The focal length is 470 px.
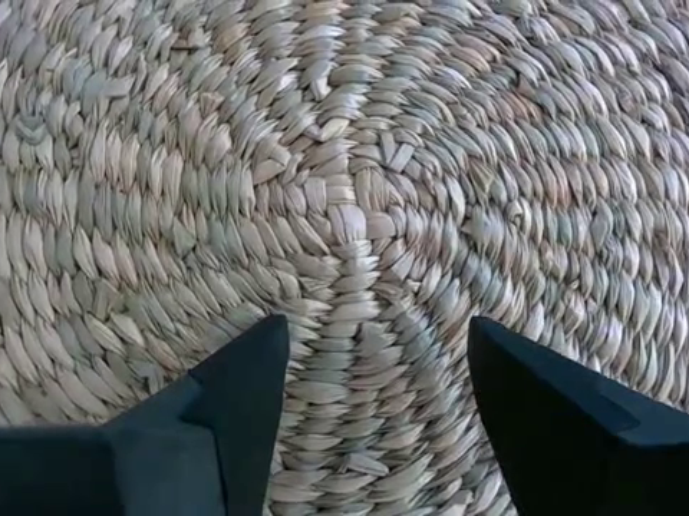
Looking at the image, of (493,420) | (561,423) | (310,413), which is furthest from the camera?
(310,413)

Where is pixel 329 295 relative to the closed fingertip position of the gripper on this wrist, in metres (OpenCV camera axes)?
(-0.014, -0.010, 0.007)

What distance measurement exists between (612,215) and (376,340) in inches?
2.91

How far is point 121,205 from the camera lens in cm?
11.1

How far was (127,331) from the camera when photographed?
0.11 meters

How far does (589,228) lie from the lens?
126mm

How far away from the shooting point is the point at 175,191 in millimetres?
113

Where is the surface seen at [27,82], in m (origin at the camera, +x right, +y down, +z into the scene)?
(-0.079, -0.044, 0.114)

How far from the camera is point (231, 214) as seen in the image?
0.376ft

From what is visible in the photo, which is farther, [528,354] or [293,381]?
[293,381]

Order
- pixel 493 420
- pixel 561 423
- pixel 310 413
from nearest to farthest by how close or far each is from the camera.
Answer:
pixel 561 423
pixel 493 420
pixel 310 413

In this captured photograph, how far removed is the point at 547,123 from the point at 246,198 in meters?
0.09

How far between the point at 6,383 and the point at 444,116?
0.421 feet

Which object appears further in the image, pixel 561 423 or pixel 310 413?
pixel 310 413

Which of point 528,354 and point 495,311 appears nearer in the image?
point 528,354

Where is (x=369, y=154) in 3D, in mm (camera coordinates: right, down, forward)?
(7, -27, 122)

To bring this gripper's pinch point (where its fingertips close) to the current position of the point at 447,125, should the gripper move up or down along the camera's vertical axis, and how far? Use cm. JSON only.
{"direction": "up", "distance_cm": 5.5}

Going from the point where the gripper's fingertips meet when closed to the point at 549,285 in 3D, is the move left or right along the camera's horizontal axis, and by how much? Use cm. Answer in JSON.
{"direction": "right", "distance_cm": 4.4}

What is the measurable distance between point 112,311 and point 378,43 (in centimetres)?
9.7

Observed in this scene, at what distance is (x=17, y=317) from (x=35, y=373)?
0.01 meters

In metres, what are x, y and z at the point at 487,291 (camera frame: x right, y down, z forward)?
(0.037, 0.009, 0.120)

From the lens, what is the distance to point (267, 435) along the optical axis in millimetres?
85

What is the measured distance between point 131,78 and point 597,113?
12.5 centimetres

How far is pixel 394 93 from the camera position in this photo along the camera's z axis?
0.13 m

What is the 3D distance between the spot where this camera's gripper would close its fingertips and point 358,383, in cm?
1.4

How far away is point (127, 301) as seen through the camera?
0.359 feet

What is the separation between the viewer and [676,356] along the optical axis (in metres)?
0.12
